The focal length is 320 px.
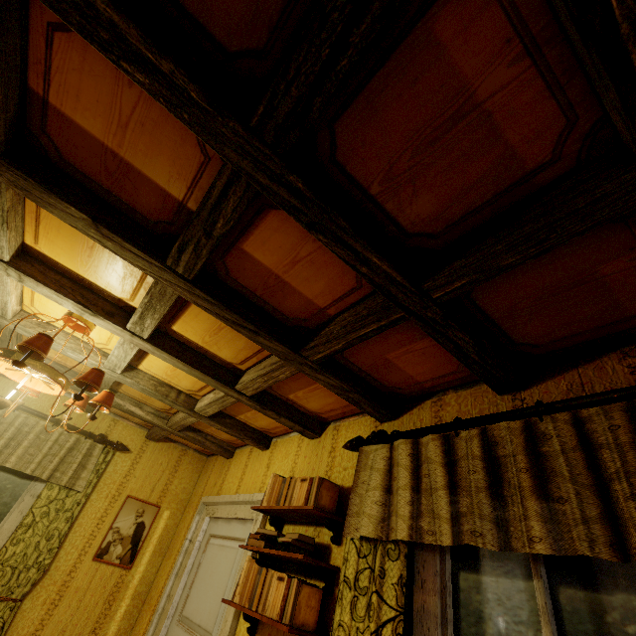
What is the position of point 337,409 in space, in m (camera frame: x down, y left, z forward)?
(0.74, -0.16, 2.57)

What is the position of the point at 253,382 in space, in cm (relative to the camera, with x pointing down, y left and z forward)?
(46, 46, 229)

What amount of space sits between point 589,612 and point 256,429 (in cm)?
273

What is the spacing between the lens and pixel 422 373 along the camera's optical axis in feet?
6.39

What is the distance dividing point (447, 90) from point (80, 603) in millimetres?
5064

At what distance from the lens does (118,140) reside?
49.3 inches

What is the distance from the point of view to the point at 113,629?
3297 millimetres

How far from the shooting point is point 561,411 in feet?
4.33

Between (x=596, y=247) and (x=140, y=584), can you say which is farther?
(x=140, y=584)

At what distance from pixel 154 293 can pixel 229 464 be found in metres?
2.85

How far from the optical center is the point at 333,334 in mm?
1677

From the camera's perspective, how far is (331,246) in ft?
4.10

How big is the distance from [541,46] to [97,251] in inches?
81.4

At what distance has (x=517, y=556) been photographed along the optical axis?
4.39ft

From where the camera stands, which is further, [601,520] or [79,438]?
[79,438]

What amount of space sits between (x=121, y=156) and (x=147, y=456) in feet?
13.0

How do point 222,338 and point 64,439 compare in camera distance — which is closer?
point 222,338

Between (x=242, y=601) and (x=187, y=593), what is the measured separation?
160cm

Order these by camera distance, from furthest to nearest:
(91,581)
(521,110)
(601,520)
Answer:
1. (91,581)
2. (601,520)
3. (521,110)

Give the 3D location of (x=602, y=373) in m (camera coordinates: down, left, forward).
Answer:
(0.25, -1.27, 1.42)

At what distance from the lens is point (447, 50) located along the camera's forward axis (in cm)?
85

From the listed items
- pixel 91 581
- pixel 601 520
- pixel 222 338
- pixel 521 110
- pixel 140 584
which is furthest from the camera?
pixel 140 584

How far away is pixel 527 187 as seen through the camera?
1.05m
